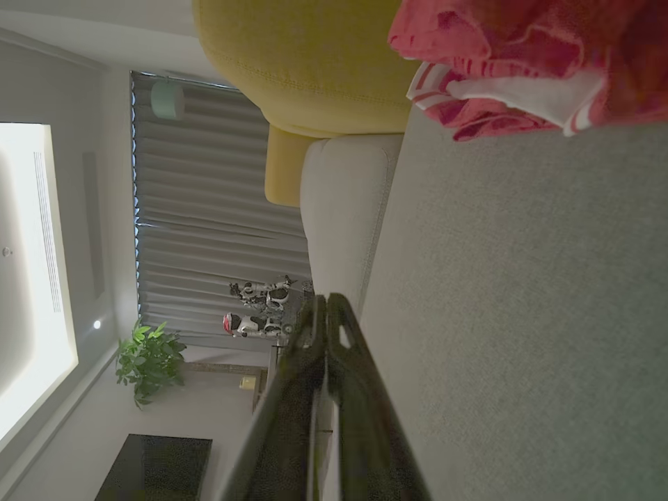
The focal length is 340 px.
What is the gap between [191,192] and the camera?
374.4 cm

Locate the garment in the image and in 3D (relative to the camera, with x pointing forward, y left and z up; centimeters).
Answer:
(574, 63), at (11.1, -7.5, 5.8)

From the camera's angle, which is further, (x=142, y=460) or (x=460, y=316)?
(x=142, y=460)

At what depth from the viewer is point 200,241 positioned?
3.911 m

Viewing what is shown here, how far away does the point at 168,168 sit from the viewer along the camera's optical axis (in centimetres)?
365.2

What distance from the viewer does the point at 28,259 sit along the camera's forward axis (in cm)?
240.6

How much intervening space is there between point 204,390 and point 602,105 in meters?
4.034

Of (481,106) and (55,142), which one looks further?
(55,142)

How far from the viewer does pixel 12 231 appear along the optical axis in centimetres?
225.6

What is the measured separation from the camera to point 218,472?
262.2 centimetres

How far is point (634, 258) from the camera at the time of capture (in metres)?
0.128

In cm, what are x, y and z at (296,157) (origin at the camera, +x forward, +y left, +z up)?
(287.2, 30.7, 75.6)

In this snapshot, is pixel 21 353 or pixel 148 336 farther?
pixel 148 336

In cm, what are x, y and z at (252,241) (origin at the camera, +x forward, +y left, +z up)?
(397.1, 94.0, 9.8)

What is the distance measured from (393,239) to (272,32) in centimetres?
33.0

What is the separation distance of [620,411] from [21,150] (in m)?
3.229

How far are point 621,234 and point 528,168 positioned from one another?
0.064m

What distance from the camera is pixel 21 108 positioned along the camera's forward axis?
238.7 cm
